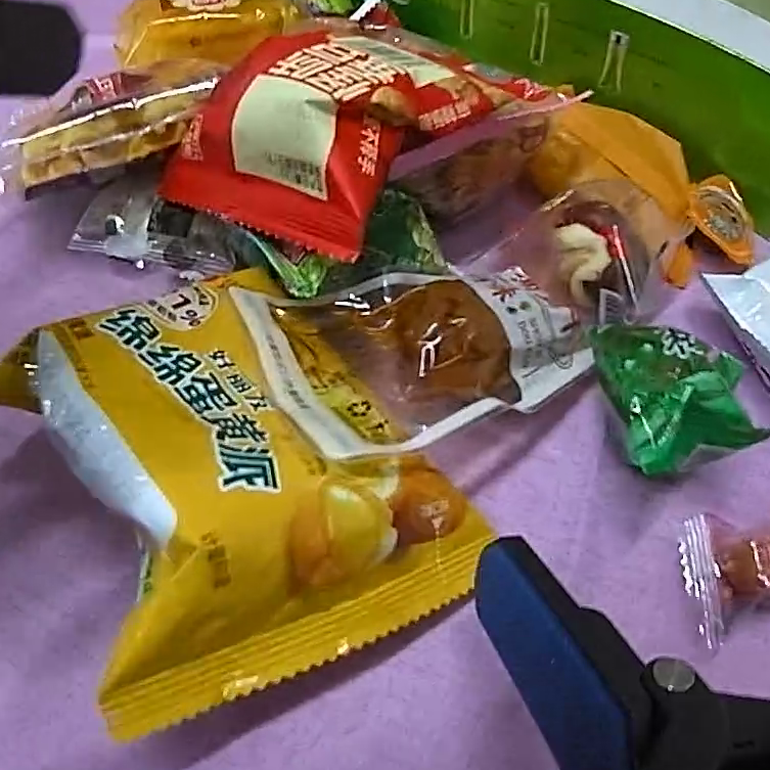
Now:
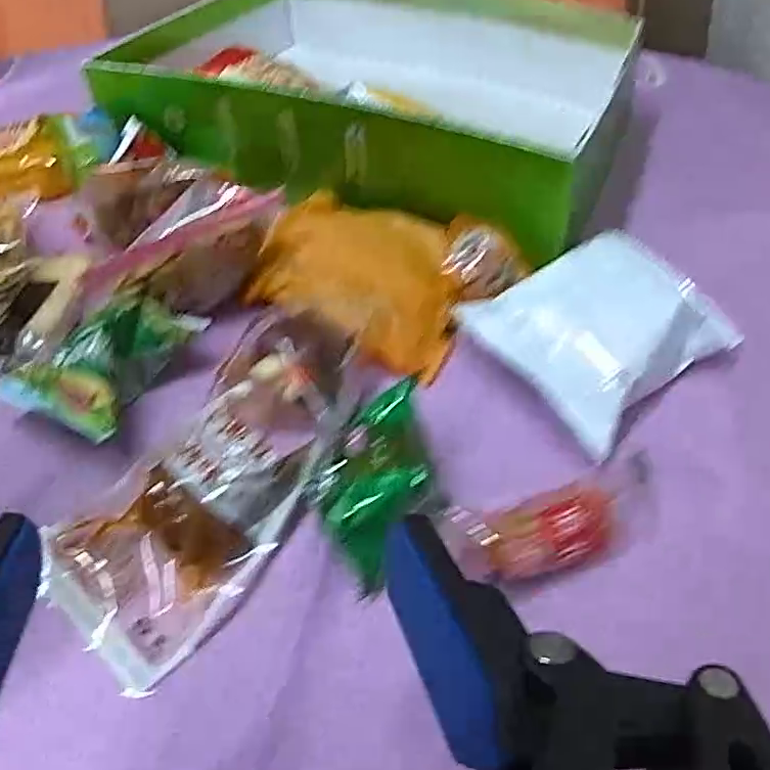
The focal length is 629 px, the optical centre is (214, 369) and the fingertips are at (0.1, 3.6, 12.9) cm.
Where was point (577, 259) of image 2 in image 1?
out of view
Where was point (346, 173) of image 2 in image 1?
[599, 76]
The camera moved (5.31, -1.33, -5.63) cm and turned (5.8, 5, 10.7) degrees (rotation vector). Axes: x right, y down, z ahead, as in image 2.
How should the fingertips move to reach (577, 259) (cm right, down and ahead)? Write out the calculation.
In image 1: out of view, so can't triangulate
Depth by eye ~ 20.1 cm
Right of the camera ~ 13.3 cm
Down from the camera ~ -4.0 cm
Offset = (right, down, depth) - fingertips = (13.3, -4.0, 20.1) - (0.1, 3.6, 12.9) = (13.2, -7.6, 7.2) cm
Between the fingers? no
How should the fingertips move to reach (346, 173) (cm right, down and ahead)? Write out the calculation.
In image 1: (599, 76)
Lens distortion: too large to triangulate
Depth by eye ~ 25.5 cm
Right of the camera ~ 5.6 cm
Down from the camera ~ -8.4 cm
Offset = (right, down, depth) - fingertips = (5.6, -8.4, 25.5) - (0.1, 3.6, 12.9) = (5.5, -12.0, 12.6) cm
Between the fingers? no
